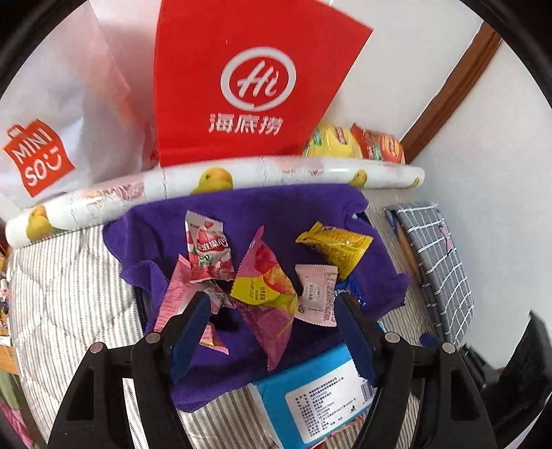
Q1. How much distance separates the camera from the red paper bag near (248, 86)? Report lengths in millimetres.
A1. about 186 millimetres

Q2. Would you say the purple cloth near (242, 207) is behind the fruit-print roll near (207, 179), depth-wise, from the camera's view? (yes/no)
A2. yes

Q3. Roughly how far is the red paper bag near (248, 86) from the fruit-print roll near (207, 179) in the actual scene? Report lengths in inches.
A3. about 4.6 inches

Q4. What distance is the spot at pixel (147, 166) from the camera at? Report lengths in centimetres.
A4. about 26.1 centimetres

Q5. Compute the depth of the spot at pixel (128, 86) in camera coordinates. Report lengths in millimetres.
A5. about 170 millimetres

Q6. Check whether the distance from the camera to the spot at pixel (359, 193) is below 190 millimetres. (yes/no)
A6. no

